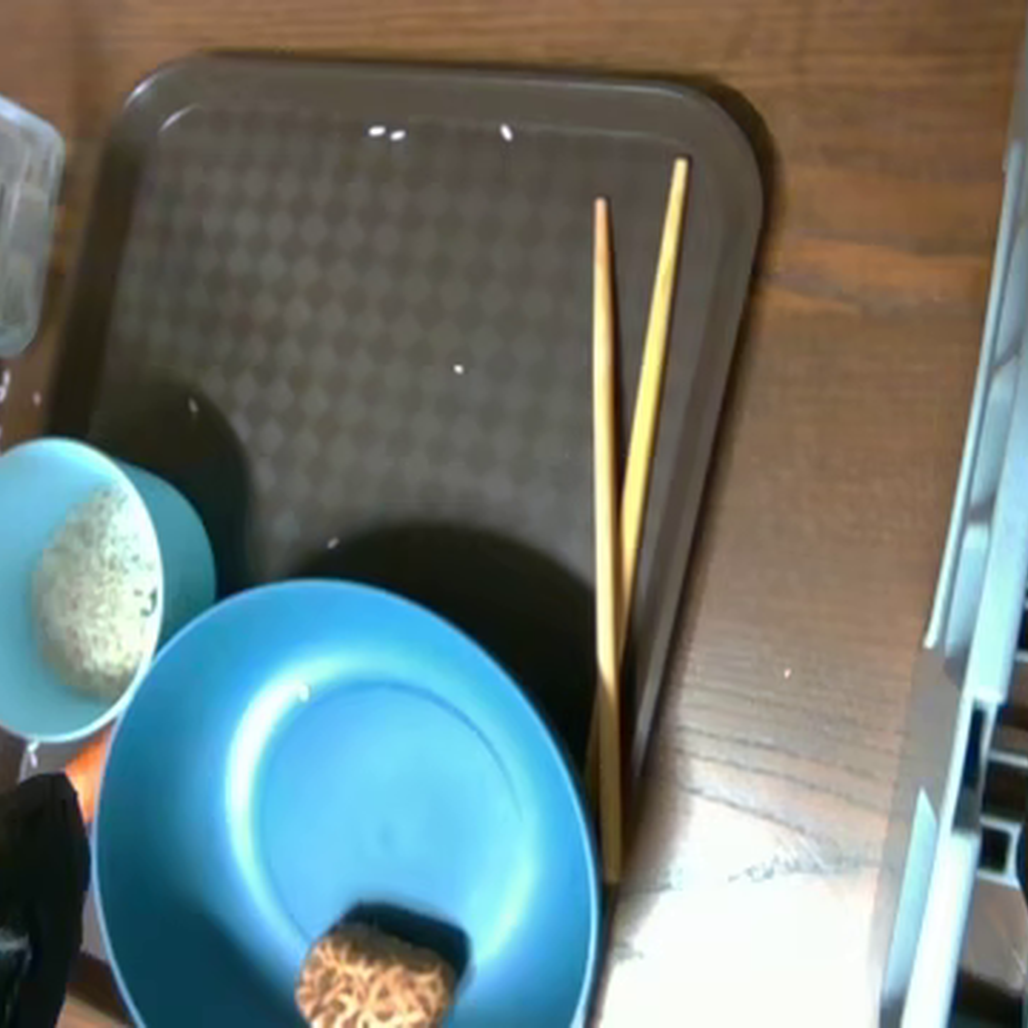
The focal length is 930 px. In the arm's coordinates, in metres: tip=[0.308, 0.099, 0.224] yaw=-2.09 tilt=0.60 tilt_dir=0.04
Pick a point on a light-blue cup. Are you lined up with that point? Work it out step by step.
Light-blue cup: at (49, 472)
Where the gripper would land, going straight down: (796, 659)
Gap right in the image ≈ -0.301 m
Gap up in the image ≈ 0.067 m
Image right, in the arm's axes = (cos(yaw), sin(yaw)) = (cos(-2.09), sin(-2.09)) = (-0.496, -0.868)
Image up, in the arm's axes = (-sin(yaw), cos(yaw)) = (0.868, -0.496)
Move = gap right × image right + gap up × image up = -0.301 × (-0.496, -0.868) + 0.067 × (0.868, -0.496) = (0.207, 0.228) m
Target = tip + move = (0.308, 0.099) + (0.207, 0.228) = (0.515, 0.327) m
Length of the move = √(0.207² + 0.228²) = 0.308 m
Lined up (within 0.02 m)? 0.308 ≥ 0.02, so no
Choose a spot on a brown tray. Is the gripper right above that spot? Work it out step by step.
Brown tray: at (329, 326)
Where the gripper would land, going straight down: (796, 659)
Gap right in the image ≈ -0.185 m
Gap up in the image ≈ 0.128 m
Image right, in the arm's axes = (cos(yaw), sin(yaw)) = (cos(-2.09), sin(-2.09)) = (-0.496, -0.868)
Image up, in the arm's axes = (-sin(yaw), cos(yaw)) = (0.868, -0.496)
Move = gap right × image right + gap up × image up = -0.185 × (-0.496, -0.868) + 0.128 × (0.868, -0.496) = (0.203, 0.097) m
Target = tip + move = (0.308, 0.099) + (0.203, 0.097) = (0.511, 0.196) m
Length of the move = √(0.203² + 0.097²) = 0.225 m
Lined up (within 0.02 m)? 0.225 ≥ 0.02, so no
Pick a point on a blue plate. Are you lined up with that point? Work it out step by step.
Blue plate: at (335, 772)
Where the gripper would land, going straight down: (796, 659)
Gap right in the image ≈ -0.178 m
Gap up in the image ≈ -0.052 m
Image right, in the arm's axes = (cos(yaw), sin(yaw)) = (cos(-2.09), sin(-2.09)) = (-0.496, -0.868)
Image up, in the arm's axes = (-sin(yaw), cos(yaw)) = (0.868, -0.496)
Move = gap right × image right + gap up × image up = -0.178 × (-0.496, -0.868) + (-0.052) × (0.868, -0.496) = (0.043, 0.180) m
Target = tip + move = (0.308, 0.099) + (0.043, 0.180) = (0.351, 0.279) m
Length of the move = √(0.043² + 0.180²) = 0.185 m
Lined up (within 0.02 m)? 0.185 ≥ 0.02, so no
